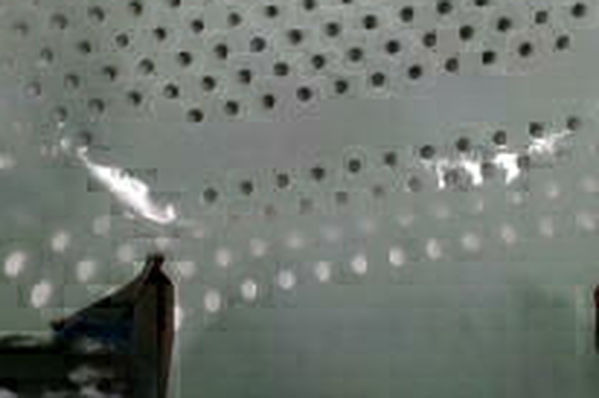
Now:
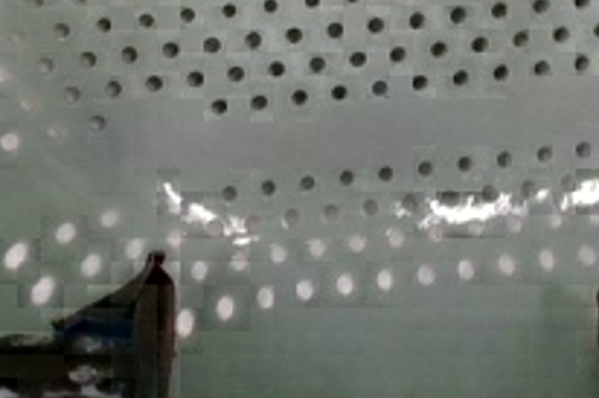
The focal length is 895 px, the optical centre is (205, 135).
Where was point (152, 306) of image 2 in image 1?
on the gripper
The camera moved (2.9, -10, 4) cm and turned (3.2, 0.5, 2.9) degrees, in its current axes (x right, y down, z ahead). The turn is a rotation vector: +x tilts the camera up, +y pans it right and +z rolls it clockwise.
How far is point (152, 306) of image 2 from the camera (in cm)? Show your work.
In image 1: it moves with the camera, so can't triangulate
Depth by eye: about 14.0 cm
